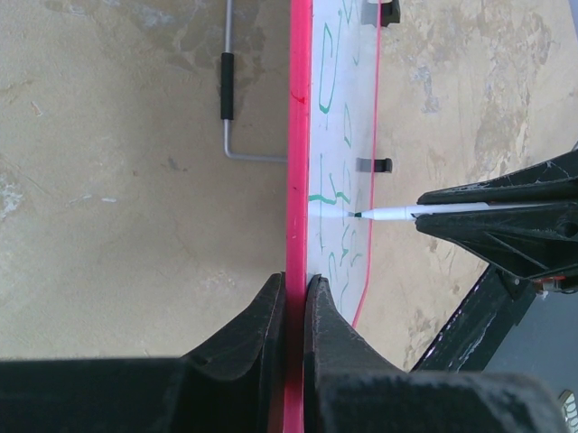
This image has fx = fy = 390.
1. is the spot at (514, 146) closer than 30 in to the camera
Yep.
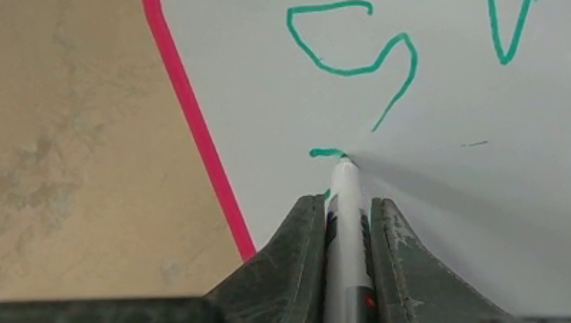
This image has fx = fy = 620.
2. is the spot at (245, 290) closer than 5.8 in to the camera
Yep.
